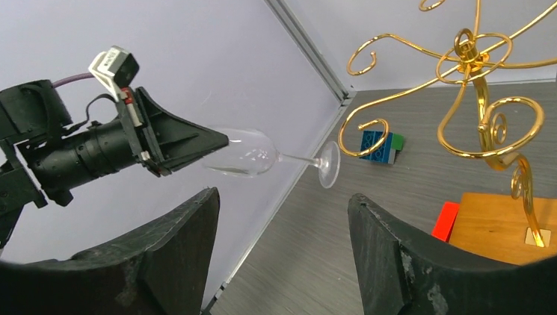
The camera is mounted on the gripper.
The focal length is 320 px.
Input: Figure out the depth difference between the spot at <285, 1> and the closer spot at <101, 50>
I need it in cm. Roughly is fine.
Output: 19cm
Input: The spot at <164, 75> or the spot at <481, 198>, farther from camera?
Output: the spot at <164, 75>
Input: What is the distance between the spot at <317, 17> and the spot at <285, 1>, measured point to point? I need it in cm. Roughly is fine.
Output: 9cm
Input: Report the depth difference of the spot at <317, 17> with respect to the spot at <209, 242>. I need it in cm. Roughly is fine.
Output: 67cm
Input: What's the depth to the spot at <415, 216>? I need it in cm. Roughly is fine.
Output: 56cm
